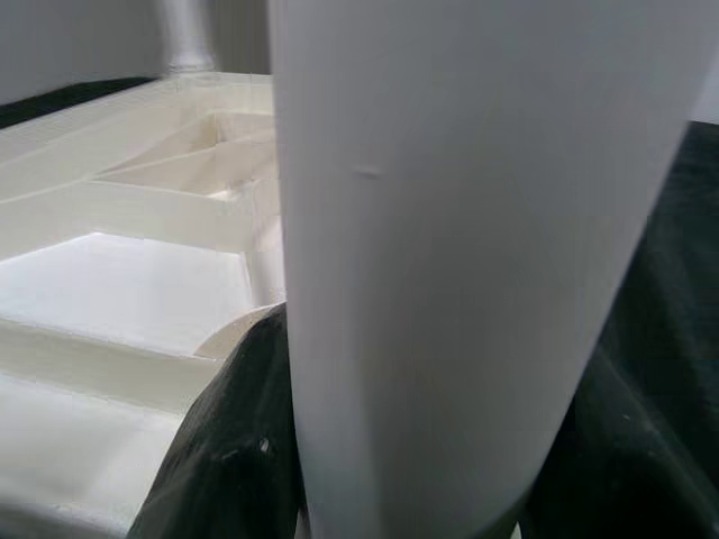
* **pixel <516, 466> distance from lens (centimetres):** 5.7
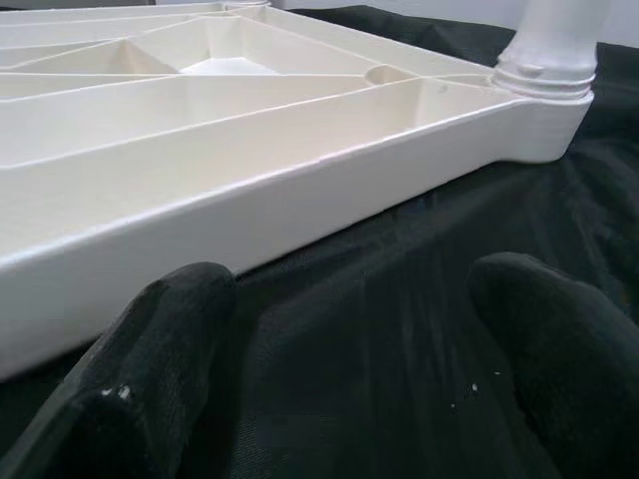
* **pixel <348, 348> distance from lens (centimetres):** 11.6
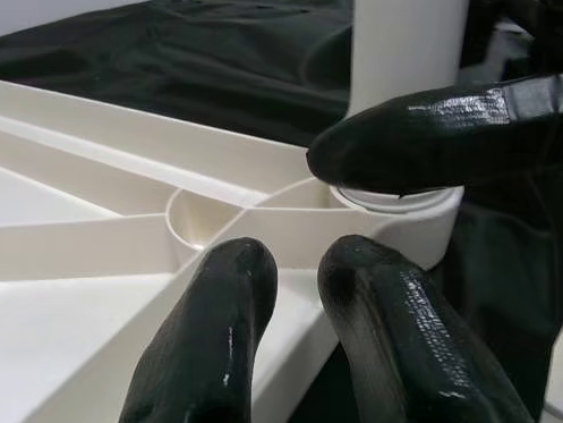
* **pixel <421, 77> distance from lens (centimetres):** 16.3
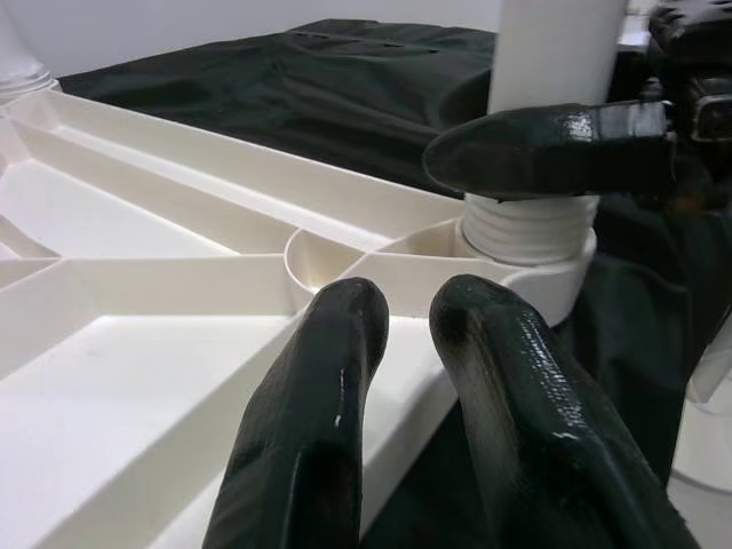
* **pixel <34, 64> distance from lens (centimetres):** 40.9
